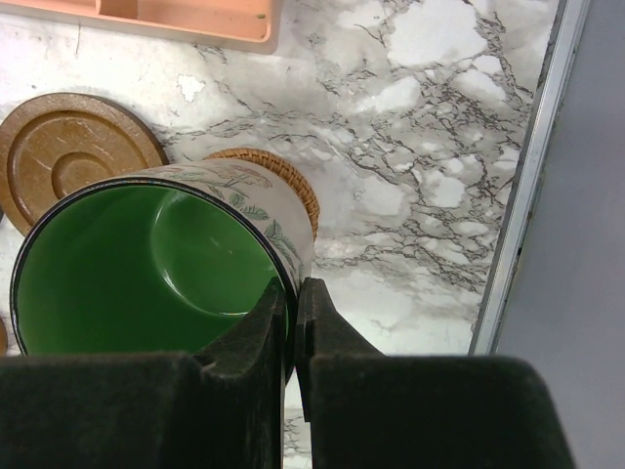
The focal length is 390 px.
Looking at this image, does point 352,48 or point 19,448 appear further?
point 352,48

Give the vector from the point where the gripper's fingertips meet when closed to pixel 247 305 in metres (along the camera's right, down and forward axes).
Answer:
(-0.026, 0.016, 0.041)

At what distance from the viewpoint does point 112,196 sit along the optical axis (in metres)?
0.147

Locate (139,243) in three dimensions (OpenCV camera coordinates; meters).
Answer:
(-0.081, 0.003, 0.176)

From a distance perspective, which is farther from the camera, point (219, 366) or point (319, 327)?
point (319, 327)

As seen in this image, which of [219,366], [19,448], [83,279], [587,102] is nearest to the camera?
[19,448]

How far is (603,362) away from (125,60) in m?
0.331

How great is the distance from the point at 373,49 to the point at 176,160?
14.0cm

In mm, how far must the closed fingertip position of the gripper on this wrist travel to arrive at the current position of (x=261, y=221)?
32

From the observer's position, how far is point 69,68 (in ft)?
0.748

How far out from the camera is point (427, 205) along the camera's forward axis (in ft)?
0.852

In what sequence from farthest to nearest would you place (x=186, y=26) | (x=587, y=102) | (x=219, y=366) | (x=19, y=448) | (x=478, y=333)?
(x=478, y=333)
(x=587, y=102)
(x=186, y=26)
(x=219, y=366)
(x=19, y=448)

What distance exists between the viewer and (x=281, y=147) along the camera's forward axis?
0.245 m

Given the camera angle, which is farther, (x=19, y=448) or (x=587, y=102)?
(x=587, y=102)

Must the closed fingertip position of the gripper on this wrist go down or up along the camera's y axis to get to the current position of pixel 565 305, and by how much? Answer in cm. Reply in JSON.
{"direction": "down", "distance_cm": 2.7}

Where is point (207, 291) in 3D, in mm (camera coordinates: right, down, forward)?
(-53, 27, 190)

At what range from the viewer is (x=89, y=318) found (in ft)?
0.509

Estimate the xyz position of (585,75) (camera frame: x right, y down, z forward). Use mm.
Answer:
(172, -102, 241)

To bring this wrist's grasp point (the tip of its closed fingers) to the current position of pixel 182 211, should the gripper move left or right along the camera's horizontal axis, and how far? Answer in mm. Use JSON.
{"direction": "left", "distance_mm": 56}

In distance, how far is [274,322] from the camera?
0.097 metres

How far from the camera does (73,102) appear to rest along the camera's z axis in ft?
0.736

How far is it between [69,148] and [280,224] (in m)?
0.174

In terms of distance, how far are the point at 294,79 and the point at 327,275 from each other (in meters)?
0.131

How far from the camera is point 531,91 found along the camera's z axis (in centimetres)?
23.8

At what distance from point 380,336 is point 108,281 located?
19.5cm

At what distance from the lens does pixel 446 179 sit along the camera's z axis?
0.834ft

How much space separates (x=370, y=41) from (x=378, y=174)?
80mm
